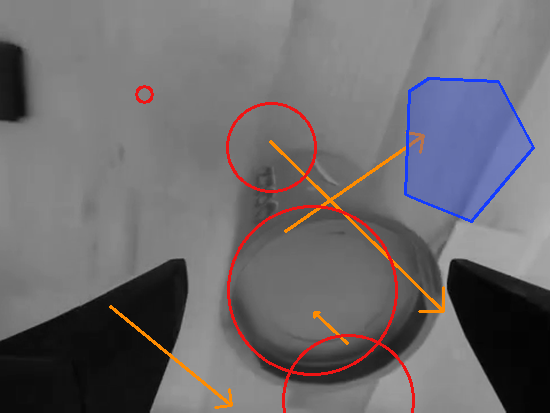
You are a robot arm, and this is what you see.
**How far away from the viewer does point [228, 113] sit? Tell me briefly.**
The depth is 139 mm.

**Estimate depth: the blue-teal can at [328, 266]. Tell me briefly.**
The depth is 105 mm.

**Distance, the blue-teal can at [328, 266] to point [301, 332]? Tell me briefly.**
The distance is about 23 mm.

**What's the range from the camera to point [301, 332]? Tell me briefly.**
Depth: 112 mm.

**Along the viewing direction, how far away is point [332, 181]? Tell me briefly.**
Estimated at 117 mm.

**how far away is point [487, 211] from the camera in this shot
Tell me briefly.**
The camera is 158 mm from point [487, 211].

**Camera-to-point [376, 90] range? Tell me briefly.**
Around 137 mm.

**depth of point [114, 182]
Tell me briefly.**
Approximately 149 mm.

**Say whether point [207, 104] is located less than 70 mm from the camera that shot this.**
no

